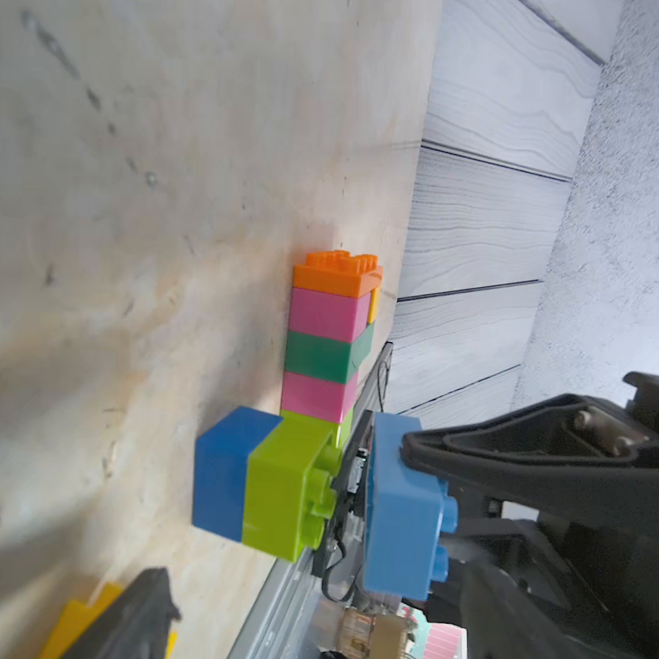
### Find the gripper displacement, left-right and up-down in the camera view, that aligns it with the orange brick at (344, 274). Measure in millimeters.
To face the orange brick at (344, 274) head-on, the hand should translate 16 mm right and 35 mm up.

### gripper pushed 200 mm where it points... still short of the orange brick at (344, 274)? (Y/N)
N

